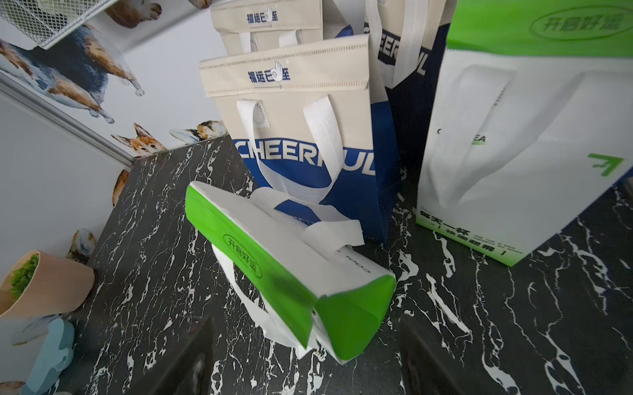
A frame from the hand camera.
move to the white handle strap at pixel (x=319, y=116) in tool frame (m; use signs: + is right and down and forward) ... 0.009, -0.063, 0.142
fingertips to the bag at pixel (x=530, y=142) (m) ... 0.182
